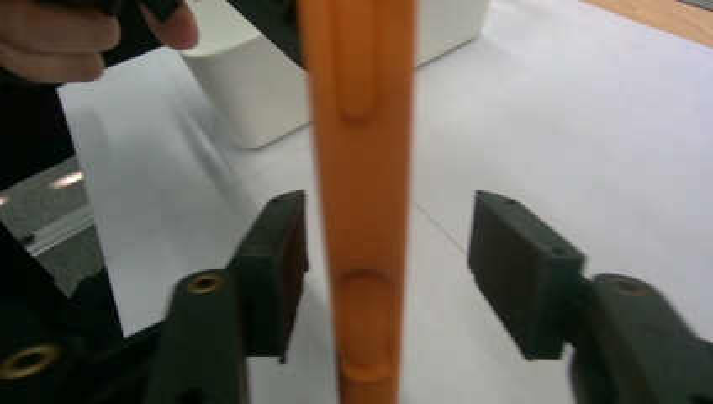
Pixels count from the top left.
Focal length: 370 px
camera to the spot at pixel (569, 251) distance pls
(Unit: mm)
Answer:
71 mm.
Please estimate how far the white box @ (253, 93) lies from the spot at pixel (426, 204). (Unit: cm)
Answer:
14.3 cm.
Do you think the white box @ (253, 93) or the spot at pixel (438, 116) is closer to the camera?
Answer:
The white box @ (253, 93).
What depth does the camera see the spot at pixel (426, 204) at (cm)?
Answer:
25.2 cm.
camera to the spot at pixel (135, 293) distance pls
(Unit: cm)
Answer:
23.9 cm.
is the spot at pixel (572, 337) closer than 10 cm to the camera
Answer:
Yep.
